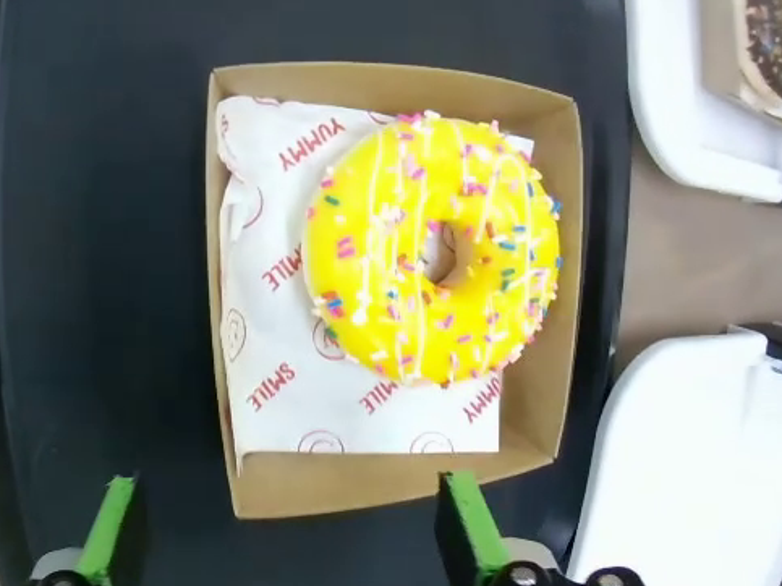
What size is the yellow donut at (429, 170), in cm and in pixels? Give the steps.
Actual size ≈ 8.5 cm
Edges: (431, 112), (431, 381)
Size in pixels = 381 − 112 = 269 px
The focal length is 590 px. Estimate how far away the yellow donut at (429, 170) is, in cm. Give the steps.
Depth = focal length × actual size ÷ size in pixels = 590 × 8.5 ÷ 269 = 18.6 cm
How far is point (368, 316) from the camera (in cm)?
17.4
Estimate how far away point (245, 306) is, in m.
0.195
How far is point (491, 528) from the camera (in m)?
0.107
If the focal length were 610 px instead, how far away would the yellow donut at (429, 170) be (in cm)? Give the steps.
Depth = focal length × actual size ÷ size in pixels = 610 × 8.5 ÷ 269 = 19.3 cm
